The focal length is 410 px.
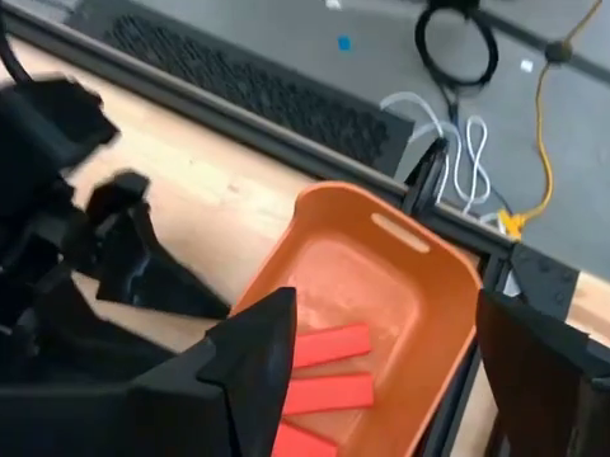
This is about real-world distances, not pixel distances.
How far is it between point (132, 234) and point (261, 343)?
17.8cm

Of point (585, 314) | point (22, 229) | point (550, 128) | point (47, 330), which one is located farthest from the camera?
point (550, 128)

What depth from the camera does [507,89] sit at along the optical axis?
137.7cm

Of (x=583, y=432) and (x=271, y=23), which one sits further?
(x=271, y=23)

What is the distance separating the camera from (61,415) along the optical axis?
0.037 meters

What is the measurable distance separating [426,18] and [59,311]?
1.352 metres

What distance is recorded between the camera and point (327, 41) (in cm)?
138.5

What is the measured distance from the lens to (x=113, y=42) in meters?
0.690

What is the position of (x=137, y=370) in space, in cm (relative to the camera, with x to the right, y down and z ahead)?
(-7.2, 6.1, 18.3)

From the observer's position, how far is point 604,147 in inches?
52.78

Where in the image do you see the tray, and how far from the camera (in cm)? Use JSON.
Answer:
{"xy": [383, 311], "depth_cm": 32.9}

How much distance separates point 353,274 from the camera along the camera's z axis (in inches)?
13.25

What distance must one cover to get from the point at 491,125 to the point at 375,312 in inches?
48.59

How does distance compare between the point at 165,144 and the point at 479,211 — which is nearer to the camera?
the point at 165,144

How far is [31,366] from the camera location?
159mm

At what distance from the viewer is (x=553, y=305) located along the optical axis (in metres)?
0.317

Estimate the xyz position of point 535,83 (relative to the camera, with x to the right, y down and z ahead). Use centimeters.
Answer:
(82.1, -51.9, 139.0)

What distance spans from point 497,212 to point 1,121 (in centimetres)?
131.8
